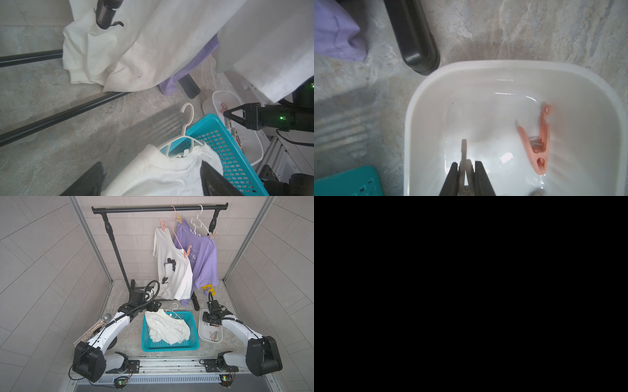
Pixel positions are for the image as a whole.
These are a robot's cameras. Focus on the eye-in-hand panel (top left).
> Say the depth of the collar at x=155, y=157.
around 175 mm
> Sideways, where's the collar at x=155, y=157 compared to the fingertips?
4 mm right
